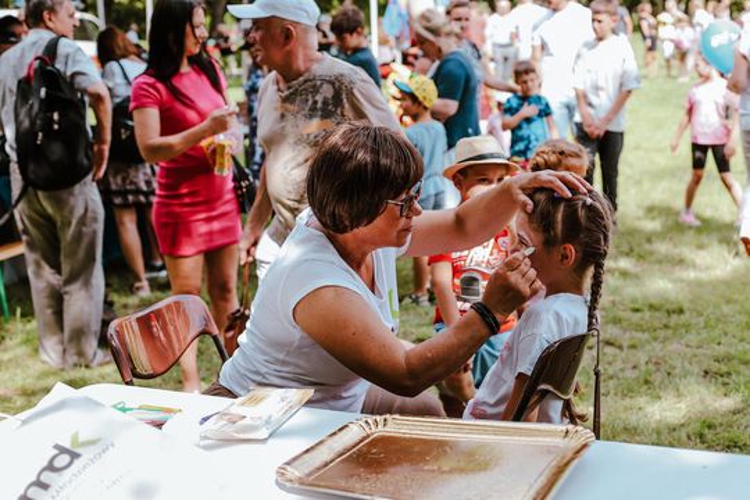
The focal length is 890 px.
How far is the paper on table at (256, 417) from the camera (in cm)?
170.0
